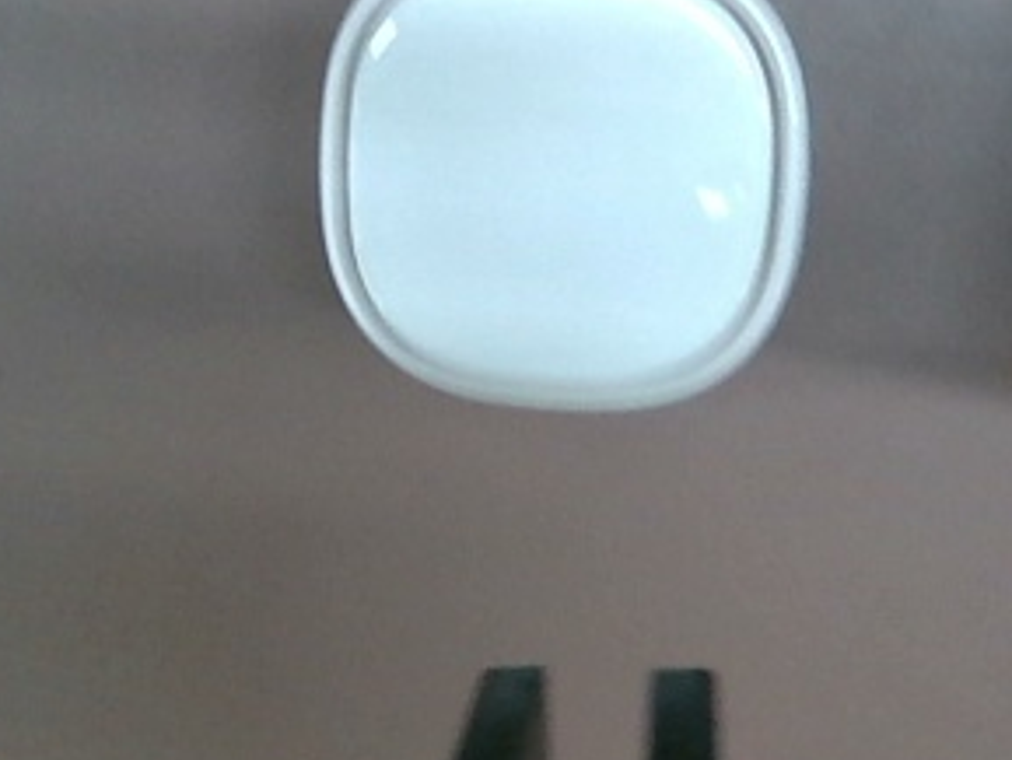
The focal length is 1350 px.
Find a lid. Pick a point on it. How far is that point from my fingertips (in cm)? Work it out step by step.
Where the fingertips would meet: pixel (610, 711), depth ≈ 15.5 cm
Lid: pixel (565, 106), depth ≈ 36.1 cm
Forward = object depth - fingertip depth = 36.1 - 15.5 = 20.6 cm
Right of the fingertips ≈ -2.5 cm
Down from the fingertips ≈ -9.1 cm
Total distance = √(forward² + right² + down²) = √(20.6² + (-2.5)² + (-9.1)²) = 22.7 cm
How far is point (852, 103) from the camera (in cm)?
49.0
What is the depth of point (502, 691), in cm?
15.1
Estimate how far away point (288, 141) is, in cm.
49.9
